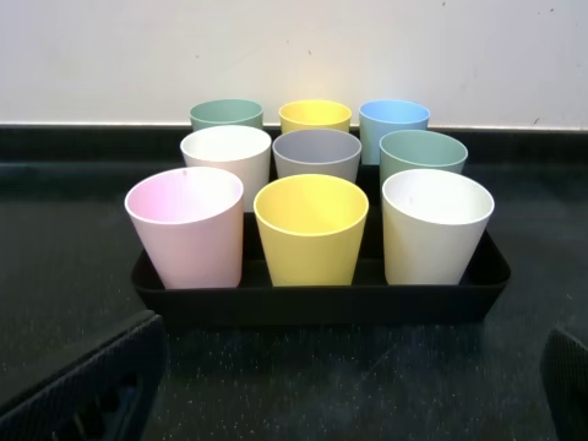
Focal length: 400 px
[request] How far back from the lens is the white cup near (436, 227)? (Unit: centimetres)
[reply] About 24.7 centimetres.
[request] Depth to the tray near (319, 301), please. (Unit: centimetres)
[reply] About 26.8 centimetres.
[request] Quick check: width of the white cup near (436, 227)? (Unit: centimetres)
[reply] About 6.6 centimetres.
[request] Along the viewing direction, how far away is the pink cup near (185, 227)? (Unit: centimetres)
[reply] About 24.7 centimetres.
